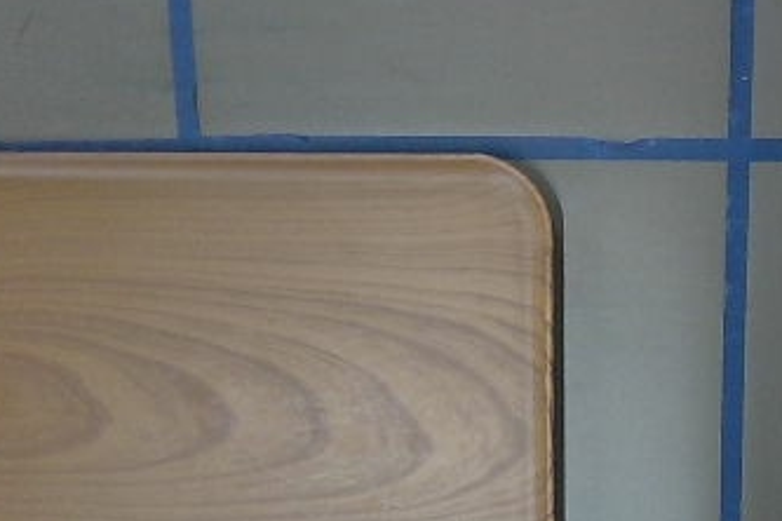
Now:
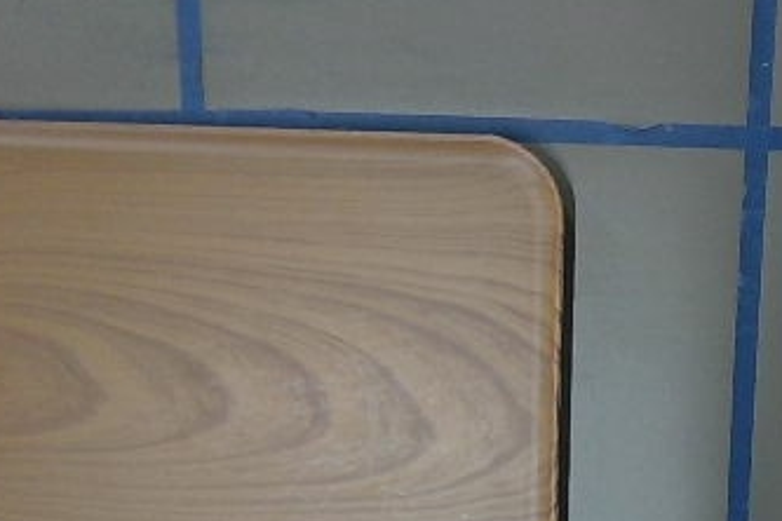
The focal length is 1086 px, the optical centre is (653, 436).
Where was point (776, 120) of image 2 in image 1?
[757, 132]
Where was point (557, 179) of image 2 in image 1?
[545, 195]
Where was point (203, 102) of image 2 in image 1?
[198, 129]
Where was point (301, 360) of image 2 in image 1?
[300, 377]
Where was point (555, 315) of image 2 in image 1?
[546, 327]
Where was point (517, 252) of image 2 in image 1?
[508, 267]
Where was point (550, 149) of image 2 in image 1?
[537, 165]
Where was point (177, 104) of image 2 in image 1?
[173, 132]
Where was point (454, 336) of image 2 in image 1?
[448, 351]
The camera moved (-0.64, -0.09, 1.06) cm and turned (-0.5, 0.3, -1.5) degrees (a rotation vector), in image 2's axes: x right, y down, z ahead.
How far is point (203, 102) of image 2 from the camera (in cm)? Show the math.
Match in image 1: (198, 129)
Lens distortion: small
Corrected for the turn = (198, 129) rotated by (0.5, -0.3, 1.5) degrees = (198, 106)
Disparity in x = 198 - 203 = -5 px, too small to triangulate
Depth ≈ 46.6 cm
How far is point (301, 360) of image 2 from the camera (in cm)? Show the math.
Match in image 1: (300, 377)
Lens distortion: small
Corrected for the turn = (300, 377) rotated by (0.5, -0.3, 1.5) degrees = (295, 358)
Disparity in x = 295 - 301 = -6 px, too small to triangulate
Depth ≈ 48.2 cm
